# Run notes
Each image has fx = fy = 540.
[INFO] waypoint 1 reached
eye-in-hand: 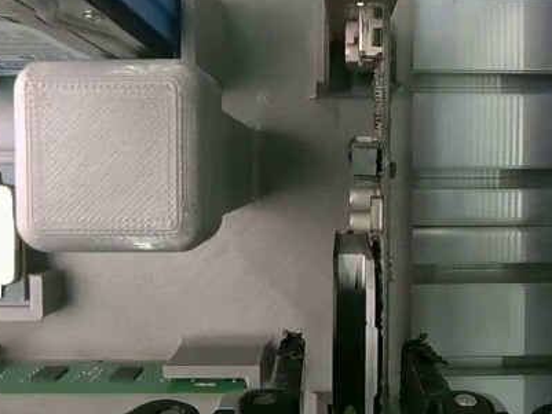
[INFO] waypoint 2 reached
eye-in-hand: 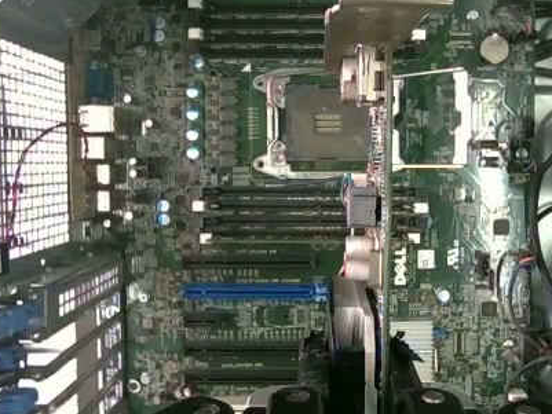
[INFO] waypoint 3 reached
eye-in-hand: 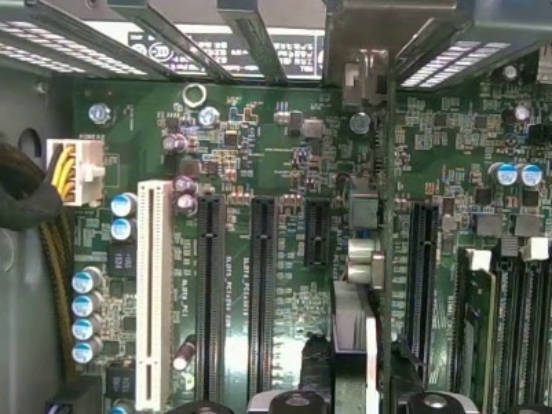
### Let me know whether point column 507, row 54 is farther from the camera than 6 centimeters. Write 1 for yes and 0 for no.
1

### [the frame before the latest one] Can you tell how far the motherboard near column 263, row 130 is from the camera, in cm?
37.4 centimeters

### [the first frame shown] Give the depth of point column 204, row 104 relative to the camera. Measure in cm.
8.3 centimeters

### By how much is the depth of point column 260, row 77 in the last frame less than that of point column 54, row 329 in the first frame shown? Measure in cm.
3.1 centimeters

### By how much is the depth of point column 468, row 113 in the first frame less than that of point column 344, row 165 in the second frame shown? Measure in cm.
15.3 centimeters

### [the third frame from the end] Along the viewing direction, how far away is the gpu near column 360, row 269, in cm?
14.6 centimeters

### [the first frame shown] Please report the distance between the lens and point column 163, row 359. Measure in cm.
23.0 centimeters

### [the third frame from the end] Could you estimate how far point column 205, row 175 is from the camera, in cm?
8.4 centimeters

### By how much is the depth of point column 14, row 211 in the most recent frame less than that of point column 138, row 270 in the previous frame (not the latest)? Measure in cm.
23.1 centimeters

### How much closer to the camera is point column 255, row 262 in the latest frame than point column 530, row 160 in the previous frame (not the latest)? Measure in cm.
13.7 centimeters

